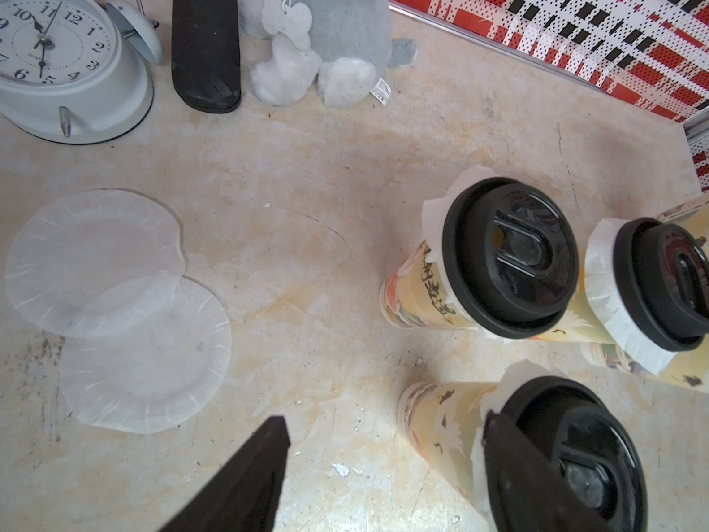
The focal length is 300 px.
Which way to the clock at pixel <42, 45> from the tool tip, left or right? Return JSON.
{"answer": "left"}
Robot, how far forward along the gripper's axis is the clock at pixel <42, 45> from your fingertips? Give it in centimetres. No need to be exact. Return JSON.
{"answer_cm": 22}
